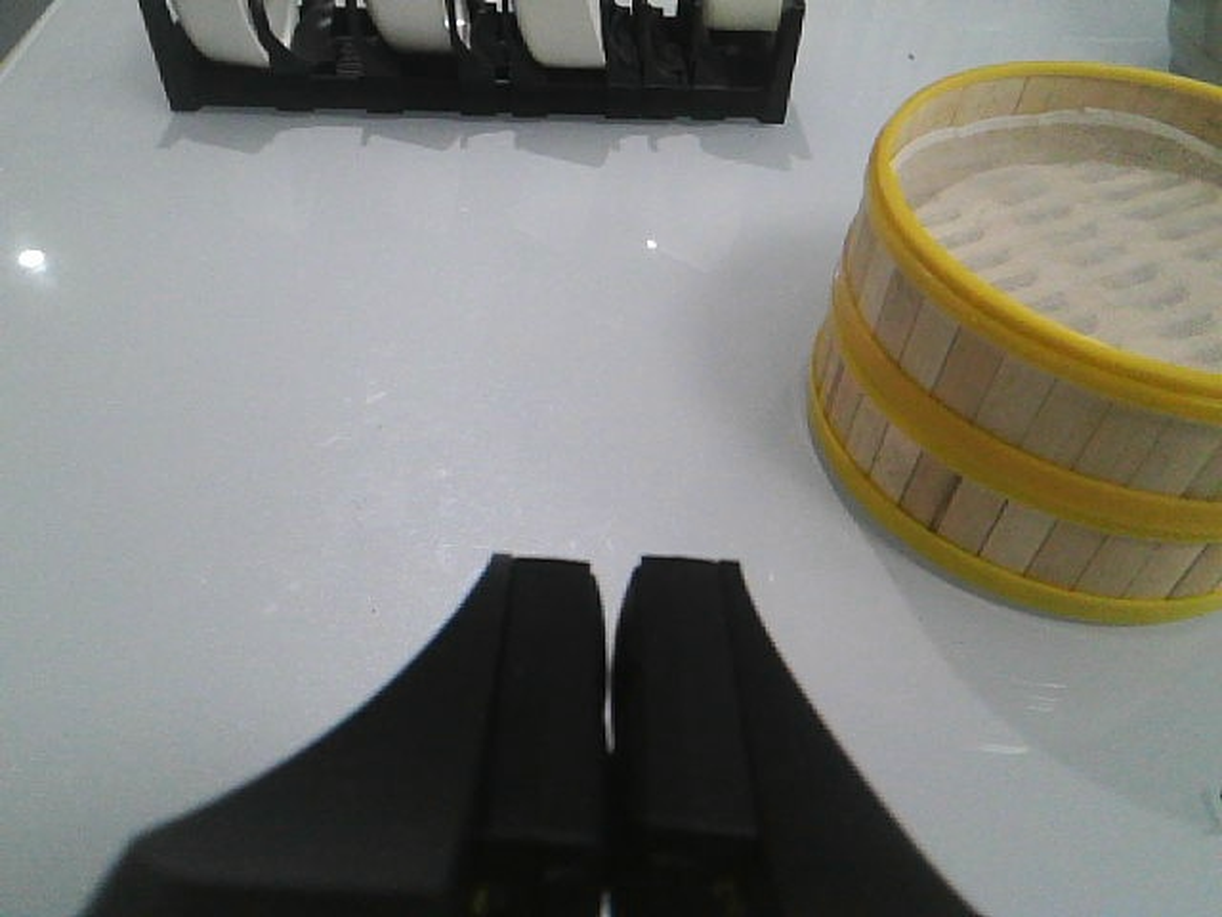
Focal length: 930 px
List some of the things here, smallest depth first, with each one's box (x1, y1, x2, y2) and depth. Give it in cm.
round wooden basket: [810, 63, 1222, 623]; 31.3 cm
white plate: [0, 0, 1222, 917]; 43.6 cm
black dish rack: [139, 0, 804, 124]; 62.9 cm

